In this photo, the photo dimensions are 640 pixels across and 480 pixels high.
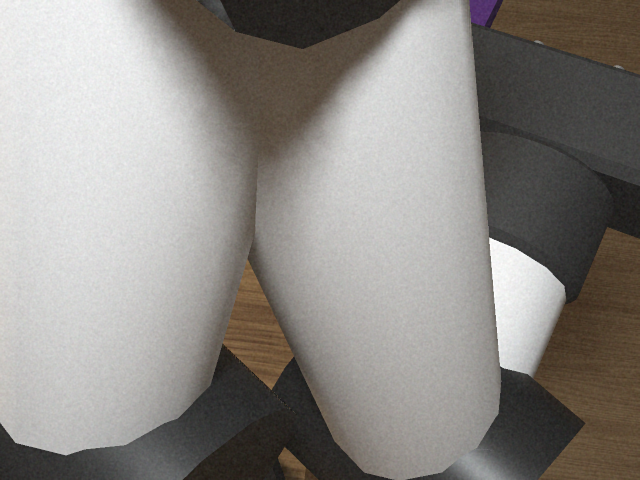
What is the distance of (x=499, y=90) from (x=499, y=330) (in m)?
0.101

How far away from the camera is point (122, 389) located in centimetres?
22.4

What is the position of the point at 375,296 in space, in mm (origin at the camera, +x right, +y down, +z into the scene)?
(13, 13, 225)

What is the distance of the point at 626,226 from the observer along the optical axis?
403mm

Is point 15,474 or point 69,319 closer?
point 69,319

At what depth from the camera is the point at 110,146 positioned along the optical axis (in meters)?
0.164

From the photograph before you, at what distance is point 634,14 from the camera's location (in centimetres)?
159.2

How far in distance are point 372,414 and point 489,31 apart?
7.42 inches

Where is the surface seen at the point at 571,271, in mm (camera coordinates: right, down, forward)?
(95, 12, 364)

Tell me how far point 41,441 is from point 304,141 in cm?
11.8

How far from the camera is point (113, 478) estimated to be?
0.240 metres

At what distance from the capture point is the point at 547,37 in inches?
61.86

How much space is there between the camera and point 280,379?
0.348 meters

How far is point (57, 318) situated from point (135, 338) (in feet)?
0.056

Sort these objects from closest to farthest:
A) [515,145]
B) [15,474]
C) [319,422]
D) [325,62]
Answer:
[325,62] < [15,474] < [319,422] < [515,145]

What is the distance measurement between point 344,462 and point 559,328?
1.057 meters

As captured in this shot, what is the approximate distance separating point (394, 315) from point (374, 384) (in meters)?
0.038

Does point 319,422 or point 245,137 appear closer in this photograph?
point 245,137

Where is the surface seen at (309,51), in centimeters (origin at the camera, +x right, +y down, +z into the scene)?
(-0.2, -3.1, 15.8)

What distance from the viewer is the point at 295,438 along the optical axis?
1.160 ft

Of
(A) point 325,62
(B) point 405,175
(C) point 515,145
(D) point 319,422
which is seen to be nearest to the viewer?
(A) point 325,62

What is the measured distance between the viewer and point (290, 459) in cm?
47.4
